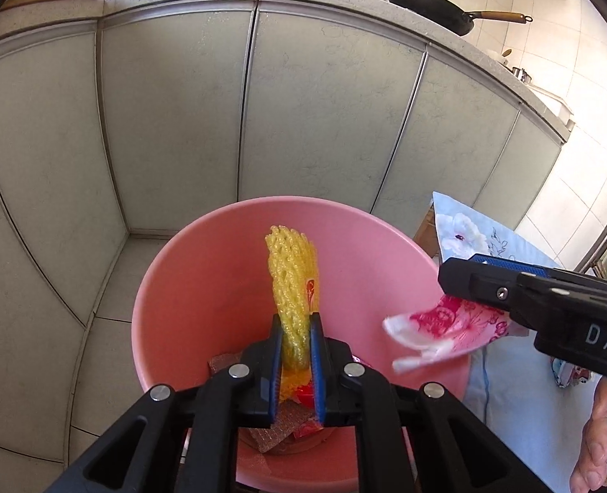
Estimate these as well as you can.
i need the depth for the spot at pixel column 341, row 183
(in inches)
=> Approximately 27.5 in
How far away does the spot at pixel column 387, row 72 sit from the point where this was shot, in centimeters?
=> Approximately 48.0 cm
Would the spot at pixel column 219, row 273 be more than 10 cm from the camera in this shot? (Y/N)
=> Y
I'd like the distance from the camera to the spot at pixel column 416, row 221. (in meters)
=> Approximately 0.822 m
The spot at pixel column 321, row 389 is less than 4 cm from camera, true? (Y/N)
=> N
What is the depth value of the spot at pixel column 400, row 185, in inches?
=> Approximately 28.1 in
